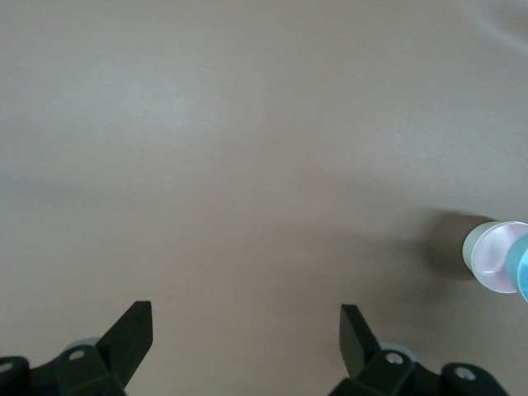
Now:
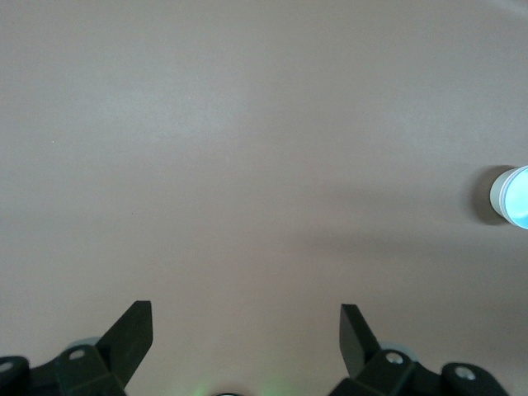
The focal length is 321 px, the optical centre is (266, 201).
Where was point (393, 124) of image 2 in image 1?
[360, 157]
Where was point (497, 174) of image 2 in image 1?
[472, 225]
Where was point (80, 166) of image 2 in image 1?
out of view
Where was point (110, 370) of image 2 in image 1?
on the gripper
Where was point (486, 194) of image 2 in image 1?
[458, 246]
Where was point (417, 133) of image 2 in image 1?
[386, 169]
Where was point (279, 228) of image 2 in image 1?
[219, 260]
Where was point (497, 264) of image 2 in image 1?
[461, 323]
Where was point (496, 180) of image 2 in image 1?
[471, 232]
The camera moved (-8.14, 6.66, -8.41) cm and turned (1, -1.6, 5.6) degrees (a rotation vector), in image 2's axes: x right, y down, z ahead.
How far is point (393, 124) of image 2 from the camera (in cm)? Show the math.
In image 1: (360, 157)
Lens distortion: small
Corrected for the turn = (360, 157) rotated by (-1, 1.6, -5.6) degrees = (365, 153)
Parallax in y = 153 - 124 = 29 px
Pixels from centre = 153 - 201 = -48 px
Depth = (focal length * move down - pixels from centre * move ahead) / parallax = (321 * 6.66 - (-48) * (-8.41)) / 29 = (2137.86 - 403.68) / 29 = 1734.18 / 29 = 59.8 cm
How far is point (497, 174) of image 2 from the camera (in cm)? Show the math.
In image 1: (472, 225)
Lens distortion: small
Corrected for the turn = (472, 225) rotated by (-1, 1.6, -5.6) degrees = (487, 210)
Parallax in y = 210 - 174 = 36 px
Pixels from centre = 210 - 201 = 9 px
Depth = (focal length * move down - pixels from centre * move ahead) / parallax = (321 * 6.66 - 9 * (-8.41)) / 36 = (2137.86 - (-75.69)) / 36 = 2213.55 / 36 = 61.5 cm
